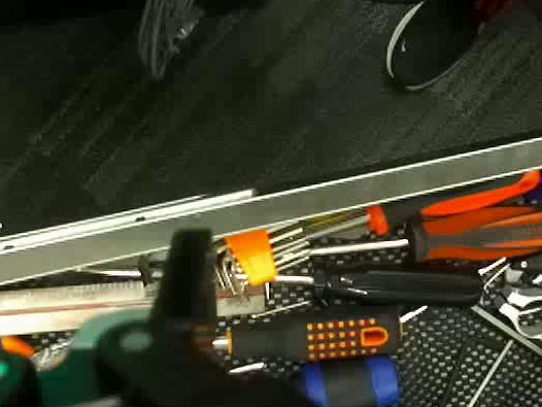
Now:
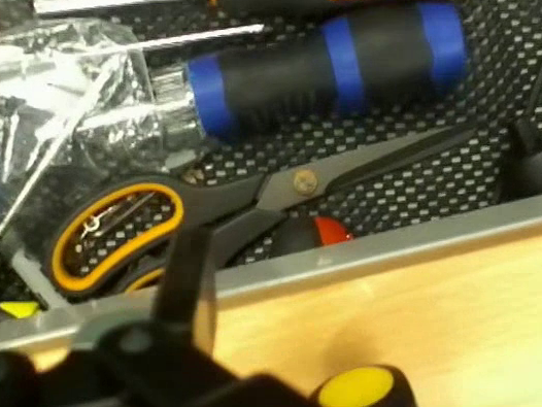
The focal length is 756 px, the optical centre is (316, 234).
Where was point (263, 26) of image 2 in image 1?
[263, 365]
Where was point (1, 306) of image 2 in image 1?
out of view
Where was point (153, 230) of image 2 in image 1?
out of view
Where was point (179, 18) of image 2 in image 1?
hidden
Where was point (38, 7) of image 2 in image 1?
hidden
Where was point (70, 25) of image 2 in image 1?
hidden
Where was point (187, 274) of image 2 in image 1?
on the gripper
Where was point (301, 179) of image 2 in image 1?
out of view
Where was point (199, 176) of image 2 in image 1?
out of view
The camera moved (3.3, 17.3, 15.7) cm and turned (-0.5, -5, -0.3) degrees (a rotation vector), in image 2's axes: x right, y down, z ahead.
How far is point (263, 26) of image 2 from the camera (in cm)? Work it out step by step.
Same point in image 1: (263, 365)
Lens distortion: small
With the camera's turn undone = (263, 365) rotated by (0.5, 5, 0.3) degrees = (328, 358)
Shift in y = 358 - 26 = 332 px
Pixels from centre = 358 - 234 = 124 px
Depth = (focal length * move down - pixels from centre * move ahead) / shift = (756 * 17.3 - 124 * 15.7) / 332 = (13078.8 - 1946.8) / 332 = 11132 / 332 = 33.5 cm
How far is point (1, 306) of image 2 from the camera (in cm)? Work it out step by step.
Same point in image 1: out of view, so can't triangulate
Estimated depth: about 33.1 cm
